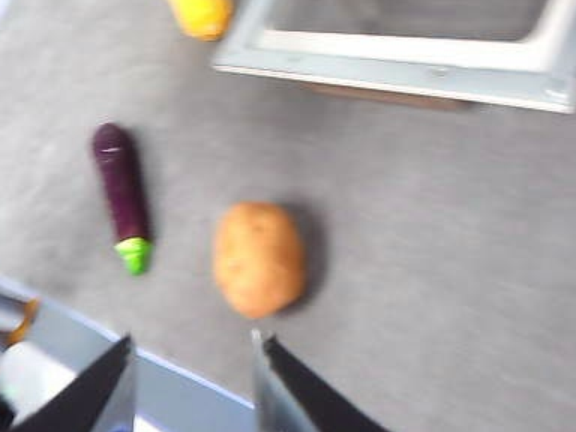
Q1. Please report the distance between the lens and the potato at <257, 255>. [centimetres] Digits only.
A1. 47.4

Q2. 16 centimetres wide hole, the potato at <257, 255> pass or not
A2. Yes

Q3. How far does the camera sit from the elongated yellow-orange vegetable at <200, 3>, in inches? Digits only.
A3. 25.6

